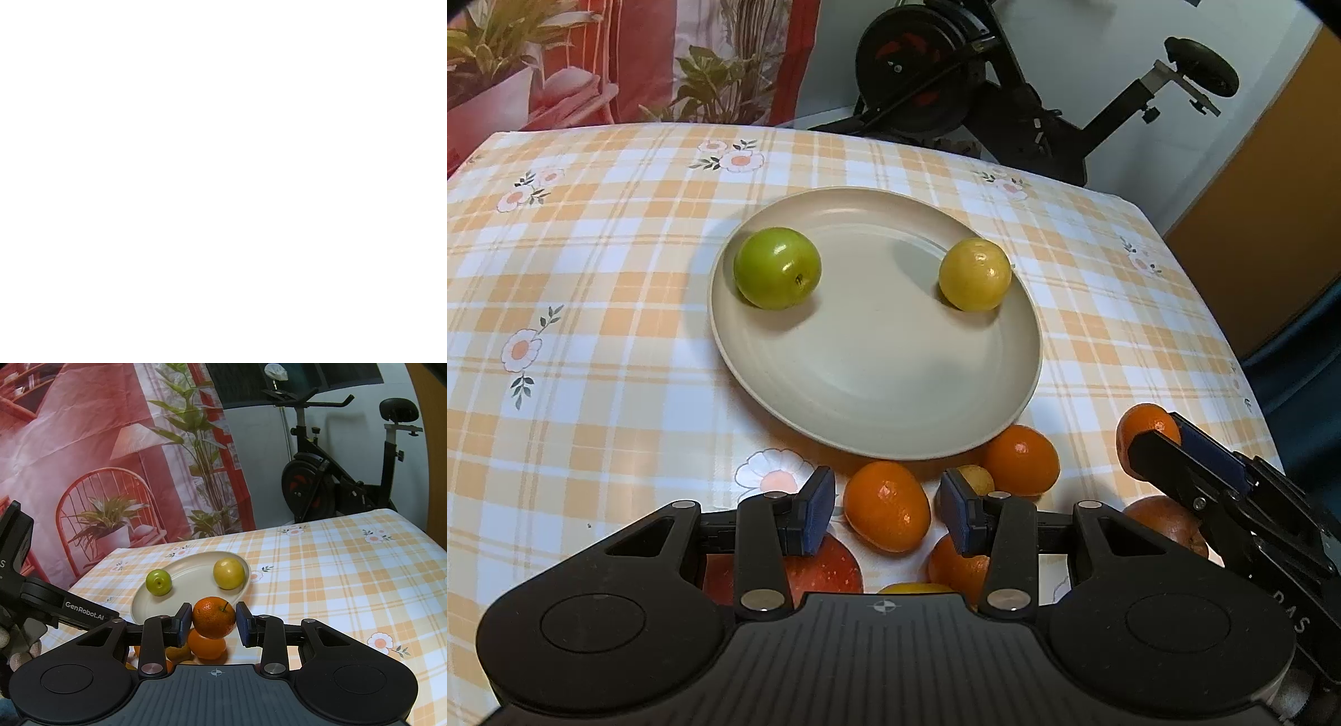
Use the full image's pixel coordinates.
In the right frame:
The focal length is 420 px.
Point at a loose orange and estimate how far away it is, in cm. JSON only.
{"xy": [886, 505], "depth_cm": 15.5}
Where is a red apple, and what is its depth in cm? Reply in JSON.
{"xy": [818, 566], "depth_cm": 12.5}
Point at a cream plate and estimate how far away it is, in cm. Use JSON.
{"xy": [838, 401], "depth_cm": 21.5}
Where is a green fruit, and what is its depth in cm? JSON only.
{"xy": [777, 266], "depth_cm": 20.3}
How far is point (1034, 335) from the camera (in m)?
0.246
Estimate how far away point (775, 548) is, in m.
0.078
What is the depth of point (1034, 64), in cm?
101.9
